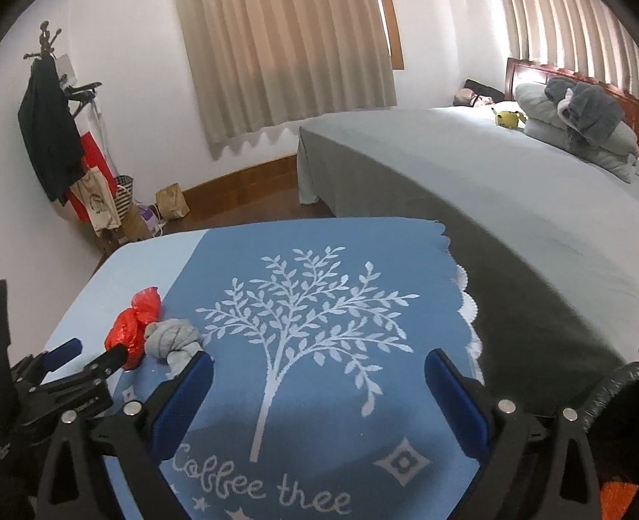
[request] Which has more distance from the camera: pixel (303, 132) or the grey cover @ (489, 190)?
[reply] pixel (303, 132)
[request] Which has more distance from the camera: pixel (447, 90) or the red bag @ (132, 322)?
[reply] pixel (447, 90)
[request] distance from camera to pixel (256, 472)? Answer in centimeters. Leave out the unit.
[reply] 12.4
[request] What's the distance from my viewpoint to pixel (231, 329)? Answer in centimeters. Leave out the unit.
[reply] 22.6
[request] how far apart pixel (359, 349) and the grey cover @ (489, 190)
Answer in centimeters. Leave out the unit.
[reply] 47.6
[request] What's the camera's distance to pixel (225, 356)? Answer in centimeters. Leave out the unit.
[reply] 20.3
